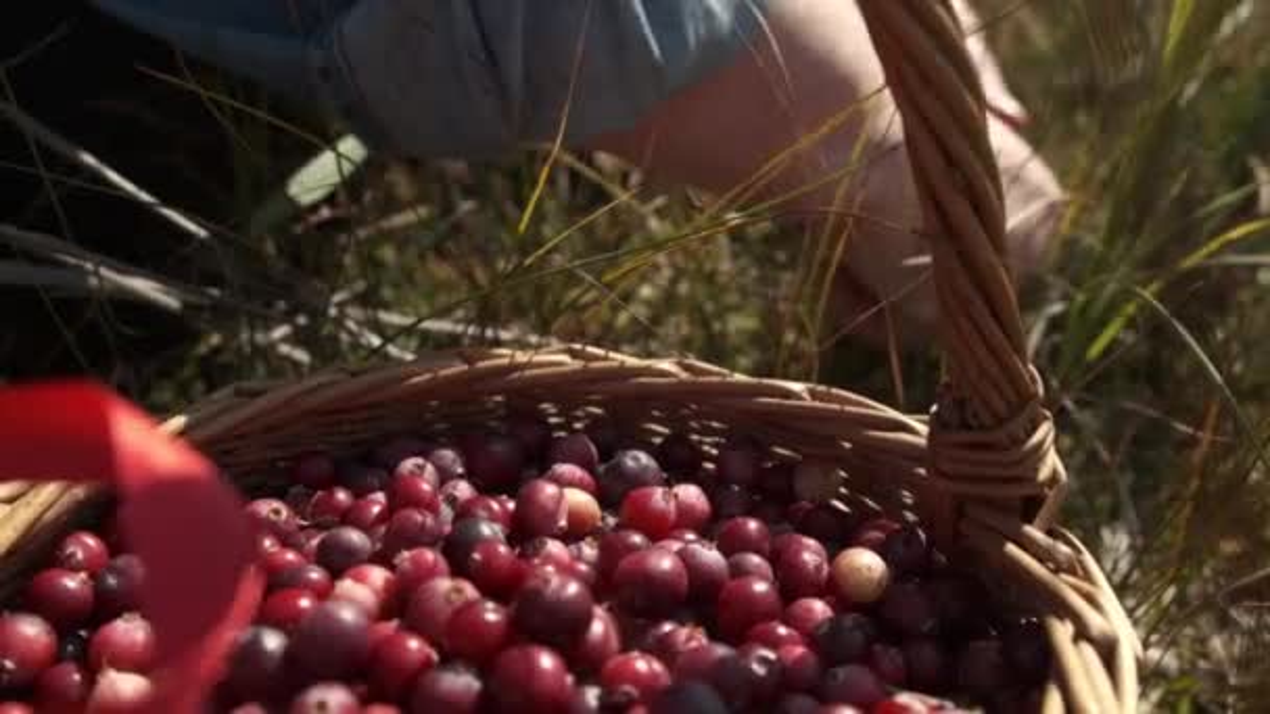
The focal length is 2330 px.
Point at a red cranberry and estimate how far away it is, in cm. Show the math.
Location: (331, 641)
Opposite edges: (297, 667), (366, 616)
Size in pixels = sqrt((366 - 297)^2 + (667 - 616)^2) = 86 px
Real size: about 1.4 cm
Depth = focal length * real size / size in pixels = 2330 * 1.4 / 86 = 37.9 cm
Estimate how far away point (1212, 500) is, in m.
0.48
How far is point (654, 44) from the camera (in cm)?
48.9
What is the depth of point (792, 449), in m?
0.46
